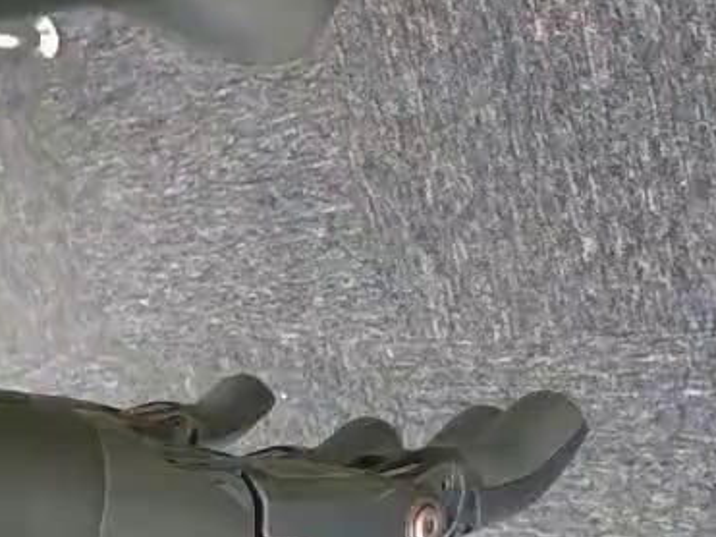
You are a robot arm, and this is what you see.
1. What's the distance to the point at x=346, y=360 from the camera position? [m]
0.926 meters
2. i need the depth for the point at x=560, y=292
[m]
0.736 meters
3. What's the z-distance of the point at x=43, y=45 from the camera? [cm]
111.7 centimeters
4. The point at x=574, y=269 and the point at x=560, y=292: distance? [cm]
2.5 centimeters
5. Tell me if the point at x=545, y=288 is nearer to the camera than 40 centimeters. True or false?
false
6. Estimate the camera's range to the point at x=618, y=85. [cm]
66.0 centimeters
